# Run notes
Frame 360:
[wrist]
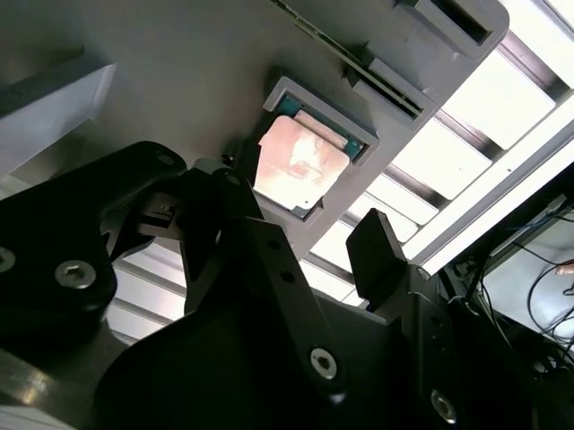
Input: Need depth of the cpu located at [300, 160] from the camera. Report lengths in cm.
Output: ~17.5 centimetres
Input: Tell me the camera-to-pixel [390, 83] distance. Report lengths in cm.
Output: ~14.6 centimetres
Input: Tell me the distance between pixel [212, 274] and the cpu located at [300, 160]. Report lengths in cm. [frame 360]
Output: ~9.3 centimetres
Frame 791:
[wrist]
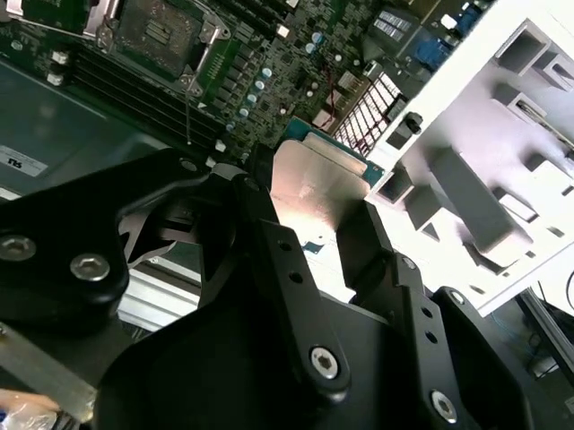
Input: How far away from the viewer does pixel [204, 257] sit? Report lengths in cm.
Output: ~10.9 centimetres
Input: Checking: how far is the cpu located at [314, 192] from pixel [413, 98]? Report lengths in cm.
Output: ~7.0 centimetres
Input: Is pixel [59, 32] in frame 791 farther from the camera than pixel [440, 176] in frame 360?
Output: yes
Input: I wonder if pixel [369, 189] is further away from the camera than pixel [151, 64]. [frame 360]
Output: yes
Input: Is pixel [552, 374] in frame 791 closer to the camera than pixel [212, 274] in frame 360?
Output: no
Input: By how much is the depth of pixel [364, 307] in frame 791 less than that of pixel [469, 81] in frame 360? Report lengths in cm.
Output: 5.8 centimetres
